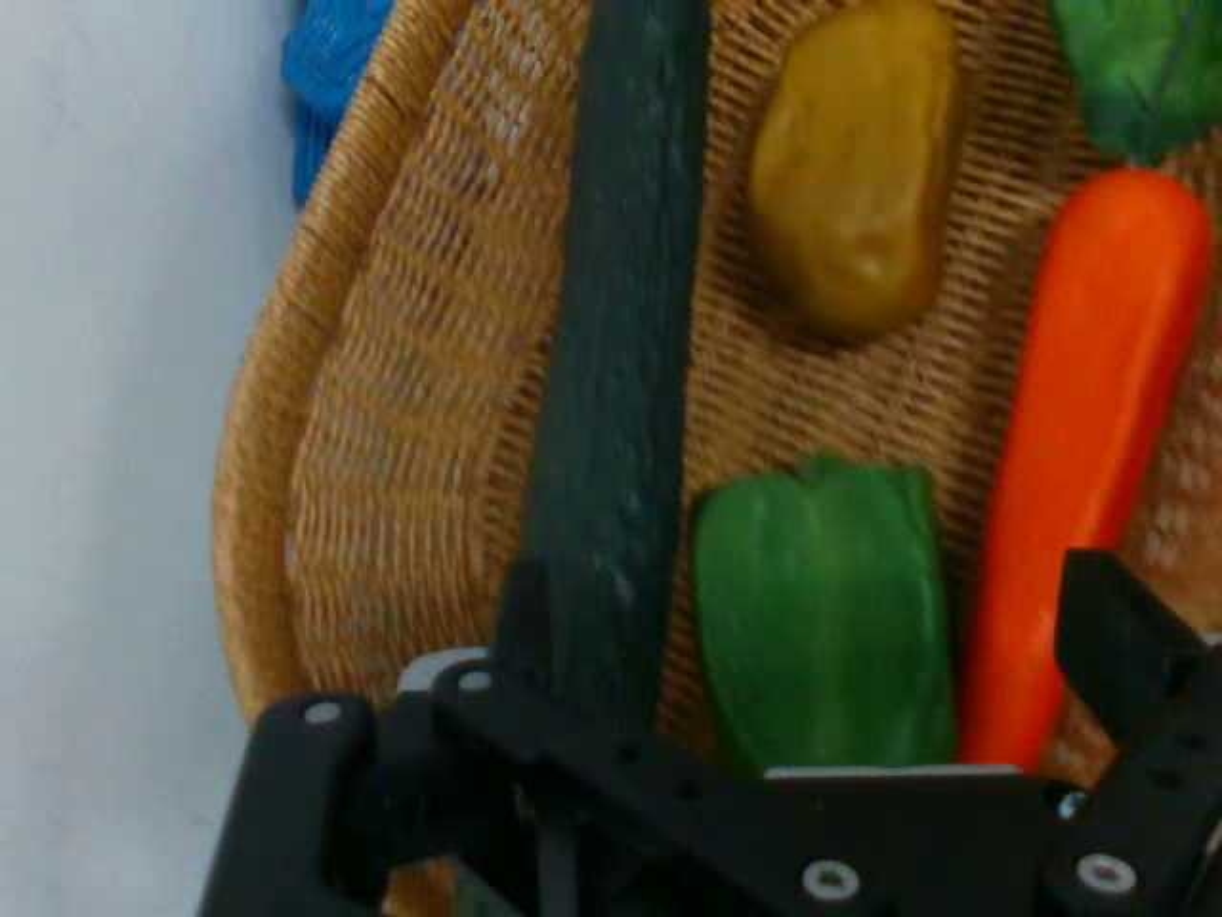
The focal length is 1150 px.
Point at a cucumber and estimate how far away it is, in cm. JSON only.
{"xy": [623, 344], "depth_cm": 28.2}
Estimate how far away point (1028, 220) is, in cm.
34.8
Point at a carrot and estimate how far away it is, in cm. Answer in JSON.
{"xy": [1091, 404], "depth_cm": 29.8}
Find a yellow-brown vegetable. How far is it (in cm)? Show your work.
Position in the image: (852, 161)
Edges: (753, 152), (951, 181)
Apparent size = sqrt((951 - 753)^2 + (181 - 152)^2) = 200 px
Real size ≈ 5.5 cm
Distance from the camera = focal length * real size / apparent size = 1150 * 5.5 / 200 = 31.6 cm
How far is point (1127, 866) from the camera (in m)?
0.095
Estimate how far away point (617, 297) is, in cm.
28.5
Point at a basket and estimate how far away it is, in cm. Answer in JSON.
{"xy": [384, 478], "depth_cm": 36.8}
